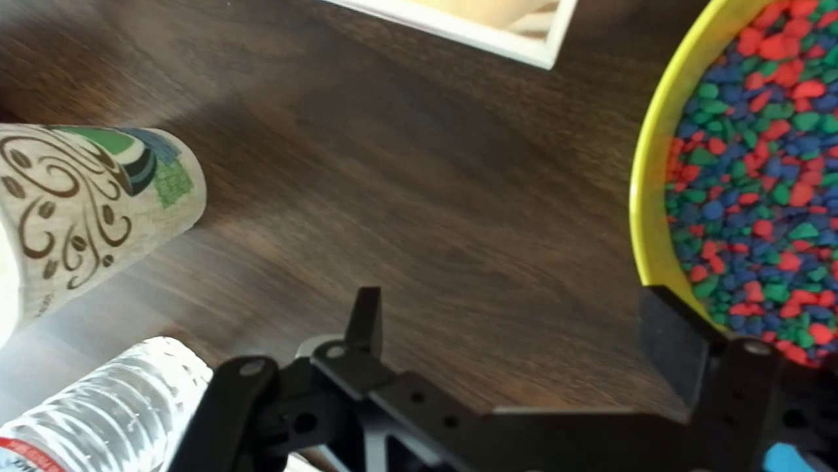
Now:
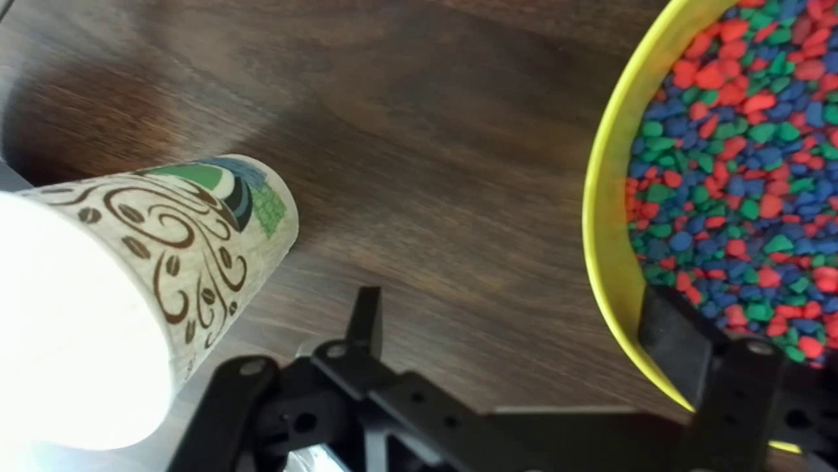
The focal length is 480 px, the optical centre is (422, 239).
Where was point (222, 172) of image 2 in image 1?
[134, 141]
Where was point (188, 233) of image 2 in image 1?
[74, 186]
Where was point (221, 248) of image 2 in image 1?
[105, 205]
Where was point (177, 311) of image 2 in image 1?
[39, 248]
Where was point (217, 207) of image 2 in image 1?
[114, 170]
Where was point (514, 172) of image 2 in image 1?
[396, 193]
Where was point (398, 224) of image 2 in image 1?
[293, 220]
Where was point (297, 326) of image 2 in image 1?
[194, 298]
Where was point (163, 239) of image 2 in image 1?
[45, 186]
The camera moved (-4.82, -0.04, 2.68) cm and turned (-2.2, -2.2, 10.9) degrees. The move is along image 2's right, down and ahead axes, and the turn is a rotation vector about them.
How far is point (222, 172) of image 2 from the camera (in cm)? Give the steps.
Match in image 1: (134, 141)
Lens distortion: small
Corrected for the turn = (134, 141) rotated by (2.2, 2.2, -10.9) degrees = (142, 178)
Disparity in x = 142 - 222 = -80 px
Pixels from centre = 142 - 422 = -280 px
Depth = (focal length · move right - pixels from centre · move ahead) / disparity = (480 · (-4.82) - (-280) · 2.68) / (-80) = (-2313.6 - (-750.4)) / (-80) = -1563.2 / (-80) = 19.5 cm
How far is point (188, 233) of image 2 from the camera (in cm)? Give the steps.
Match in image 1: (74, 186)
Lens distortion: small
Corrected for the turn = (74, 186) rotated by (2.2, 2.2, -10.9) degrees = (95, 233)
Disparity in x = 95 - 188 = -93 px
Pixels from centre = 95 - 422 = -327 px
Depth = (focal length · move right - pixels from centre · move ahead) / disparity = (480 · (-4.82) - (-327) · 2.68) / (-93) = (-2313.6 - (-876.36)) / (-93) = -1437.24 / (-93) = 15.5 cm
